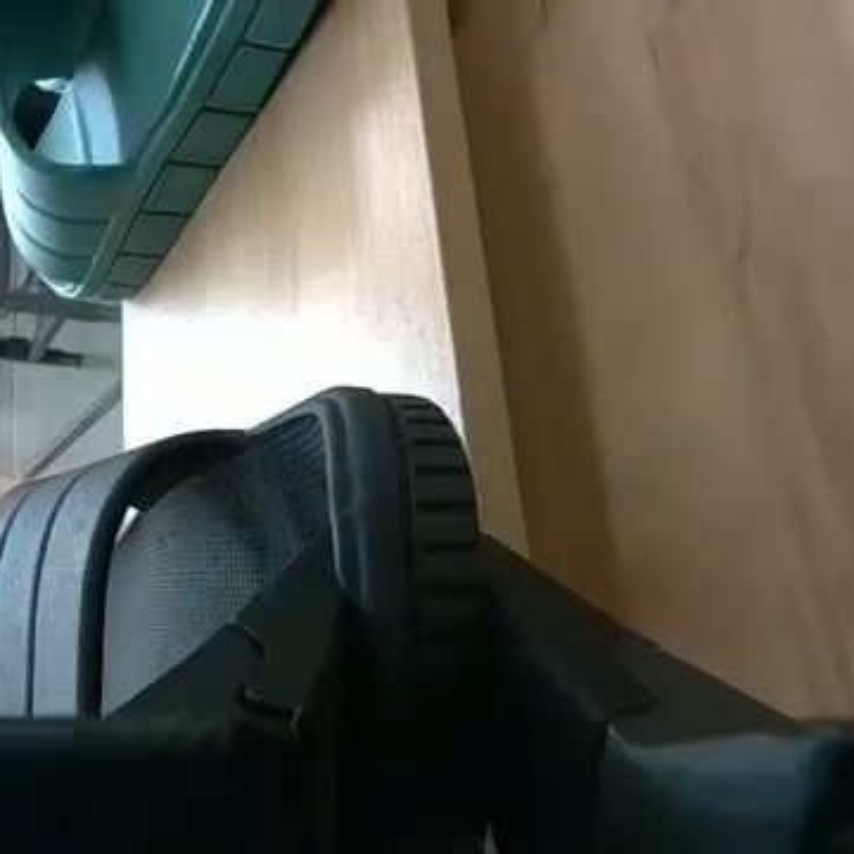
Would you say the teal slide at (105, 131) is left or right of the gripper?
Left.
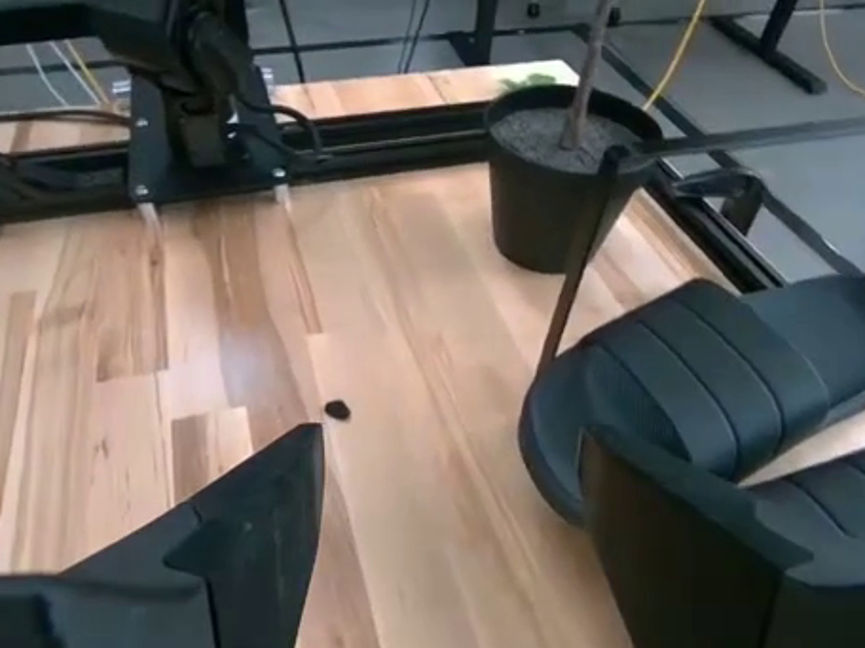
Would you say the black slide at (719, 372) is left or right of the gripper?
Right.
